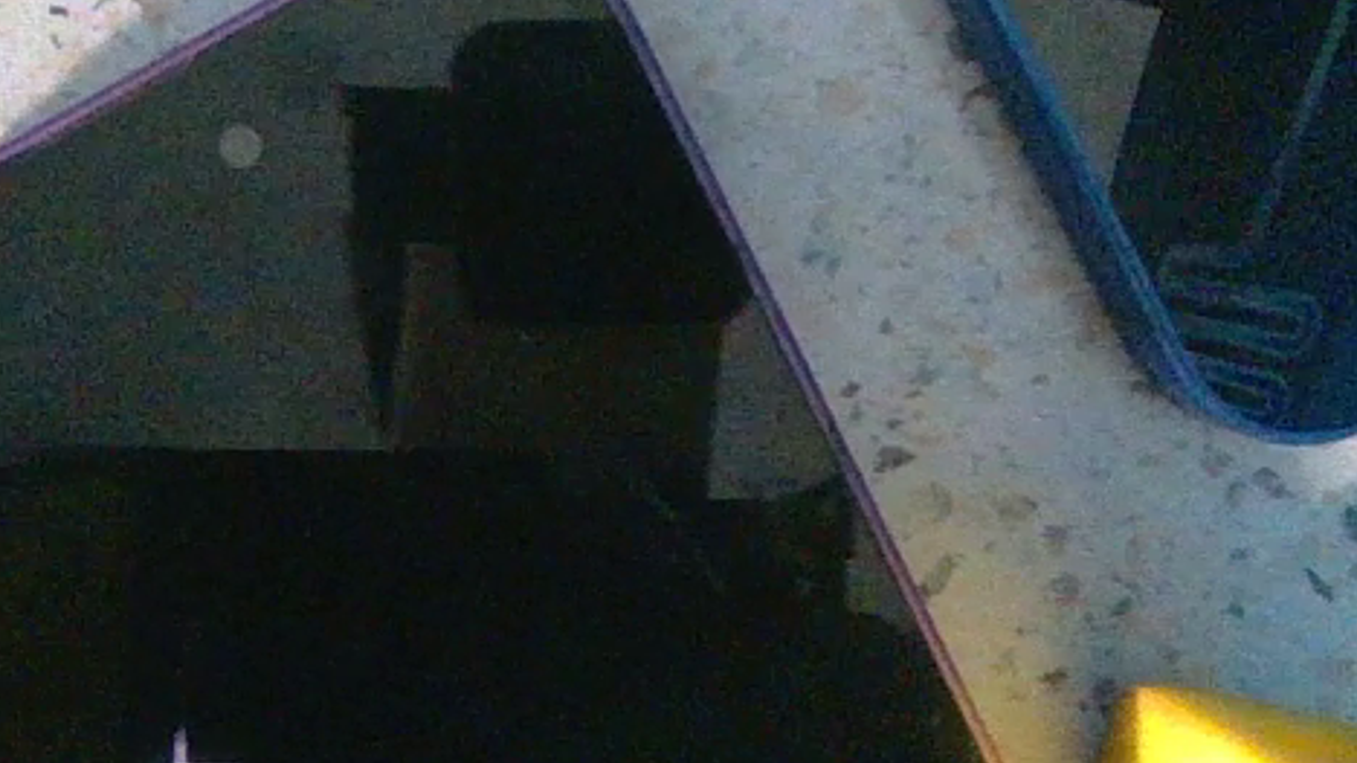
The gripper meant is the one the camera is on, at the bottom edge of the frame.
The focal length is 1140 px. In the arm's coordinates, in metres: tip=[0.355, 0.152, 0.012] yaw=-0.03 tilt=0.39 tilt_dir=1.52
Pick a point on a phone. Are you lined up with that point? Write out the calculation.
Phone: at (308, 491)
Where the gripper would land: (531, 749)
Gap right in the image ≈ -0.017 m
Gap up in the image ≈ 0.023 m
Image right, in the arm's axes = (cos(yaw), sin(yaw)) = (cos(-0.03), sin(-0.03)) = (1.000, -0.030)
Image up, in the arm's axes = (-sin(yaw), cos(yaw)) = (0.030, 1.000)
Move = gap right · image right + gap up · image up = -0.017 · (1.000, -0.030) + 0.023 · (0.030, 1.000) = (-0.016, 0.024) m
Goal = tip + move = (0.355, 0.152) + (-0.016, 0.024) = (0.339, 0.176) m
Length of the move = √((-0.016)² + 0.024²) = 0.029 m
Lined up (within 0.02 m)? 0.029 ≥ 0.02, so no
